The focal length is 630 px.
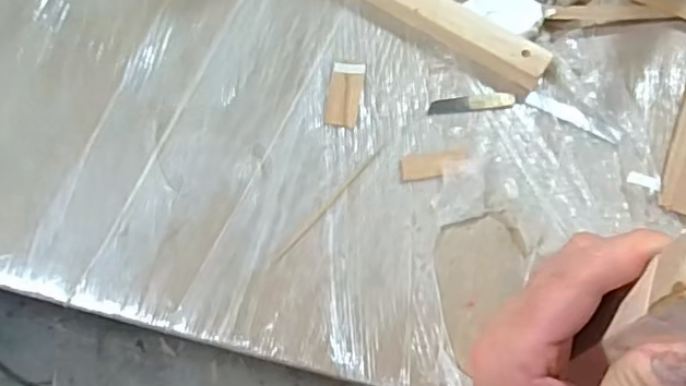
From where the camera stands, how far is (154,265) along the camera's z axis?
1.935 ft

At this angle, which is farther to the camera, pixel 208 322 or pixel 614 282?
pixel 208 322

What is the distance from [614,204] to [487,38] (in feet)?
0.725

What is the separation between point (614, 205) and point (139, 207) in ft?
1.545

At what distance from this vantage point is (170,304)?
22.59 inches

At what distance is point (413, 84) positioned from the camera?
678mm

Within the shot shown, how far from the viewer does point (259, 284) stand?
58.5 centimetres

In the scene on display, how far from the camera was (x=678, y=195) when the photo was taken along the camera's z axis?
2.048 feet

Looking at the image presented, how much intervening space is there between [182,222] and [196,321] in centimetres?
9.7

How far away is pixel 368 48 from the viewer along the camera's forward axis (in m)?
0.697

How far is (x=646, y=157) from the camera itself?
25.42 inches

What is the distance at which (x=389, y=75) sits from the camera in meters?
0.681

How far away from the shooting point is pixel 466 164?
620mm

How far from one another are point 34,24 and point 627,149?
654mm

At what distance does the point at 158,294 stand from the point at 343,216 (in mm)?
189

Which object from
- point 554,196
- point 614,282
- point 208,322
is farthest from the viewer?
point 554,196

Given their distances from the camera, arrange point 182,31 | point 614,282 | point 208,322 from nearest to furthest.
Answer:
point 614,282
point 208,322
point 182,31

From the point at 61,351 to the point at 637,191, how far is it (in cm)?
116.5

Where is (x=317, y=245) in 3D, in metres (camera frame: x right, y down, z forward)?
(-0.025, 0.051, 0.601)

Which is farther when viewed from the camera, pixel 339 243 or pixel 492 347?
pixel 339 243

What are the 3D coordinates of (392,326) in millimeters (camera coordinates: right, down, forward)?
(46, 123, 573)

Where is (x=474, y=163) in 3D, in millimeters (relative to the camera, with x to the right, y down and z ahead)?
(130, -30, 617)
